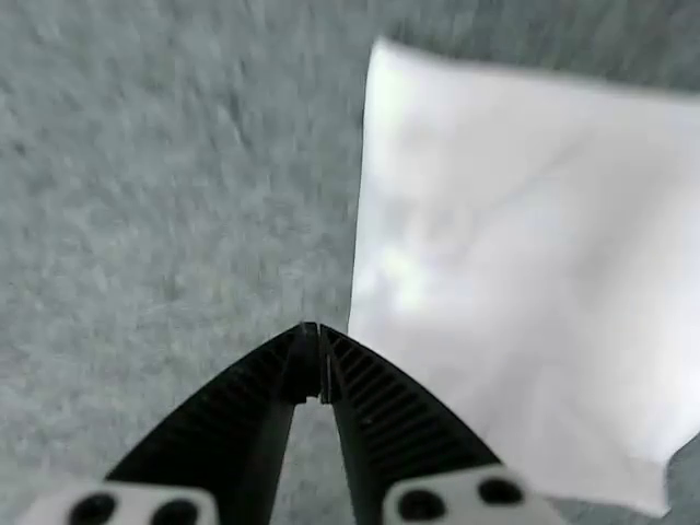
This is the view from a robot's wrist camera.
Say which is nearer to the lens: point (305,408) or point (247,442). point (247,442)
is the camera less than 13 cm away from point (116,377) no
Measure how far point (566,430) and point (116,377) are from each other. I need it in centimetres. 19.5 cm
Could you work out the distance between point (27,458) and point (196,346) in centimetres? 10.8 cm
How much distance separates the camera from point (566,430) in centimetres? 22.0 cm
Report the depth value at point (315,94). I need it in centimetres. 16.1 cm
